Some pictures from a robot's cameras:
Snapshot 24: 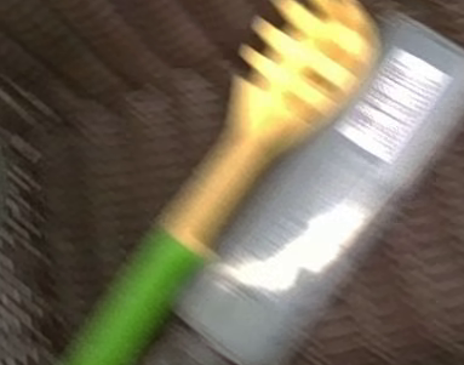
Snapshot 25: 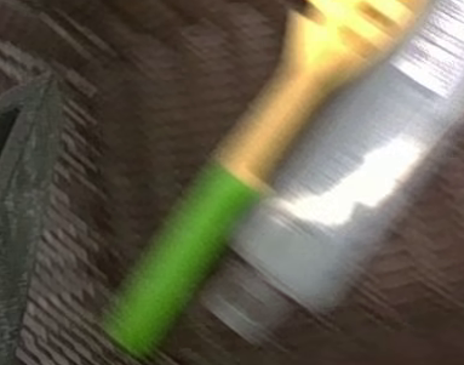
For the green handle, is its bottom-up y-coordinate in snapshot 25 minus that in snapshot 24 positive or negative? positive
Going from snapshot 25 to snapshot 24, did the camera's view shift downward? no
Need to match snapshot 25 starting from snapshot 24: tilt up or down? down
